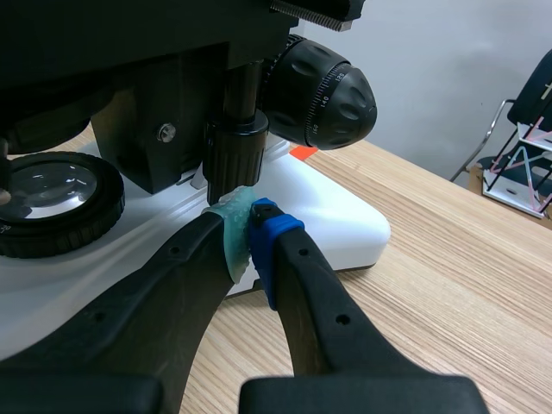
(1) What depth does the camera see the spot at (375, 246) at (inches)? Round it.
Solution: Maybe 10 in.
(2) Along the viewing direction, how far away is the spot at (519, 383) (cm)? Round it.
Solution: Maybe 22 cm.
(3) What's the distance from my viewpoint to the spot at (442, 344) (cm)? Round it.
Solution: I'd say 23 cm.
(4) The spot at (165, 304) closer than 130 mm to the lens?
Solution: yep
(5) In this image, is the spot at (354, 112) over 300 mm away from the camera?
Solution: nope
